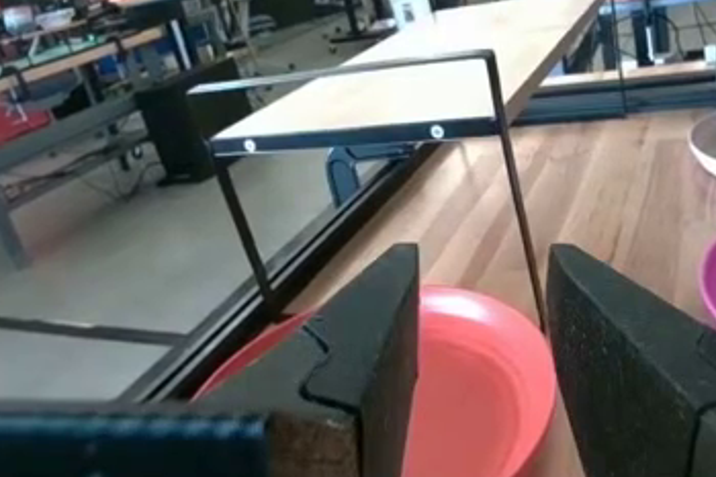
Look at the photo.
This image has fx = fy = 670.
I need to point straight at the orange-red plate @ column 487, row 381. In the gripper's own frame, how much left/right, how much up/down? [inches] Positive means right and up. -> 0.8, -7.3
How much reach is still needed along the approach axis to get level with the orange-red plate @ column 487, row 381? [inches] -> 8.1
